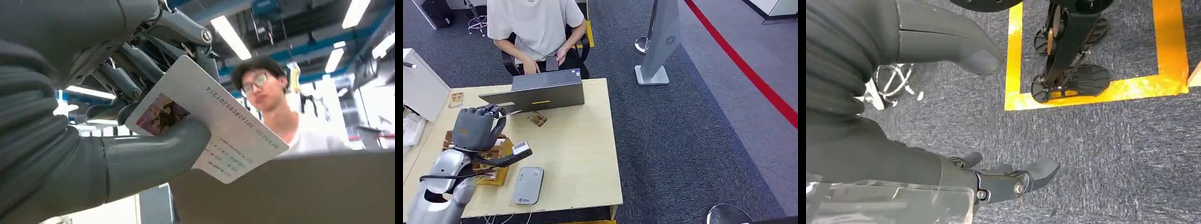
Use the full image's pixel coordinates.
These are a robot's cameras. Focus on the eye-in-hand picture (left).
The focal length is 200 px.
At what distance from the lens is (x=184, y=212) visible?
0.26m

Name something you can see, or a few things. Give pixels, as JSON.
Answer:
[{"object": "white card", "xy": [209, 119]}]

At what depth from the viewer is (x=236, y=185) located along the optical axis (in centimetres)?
23.3
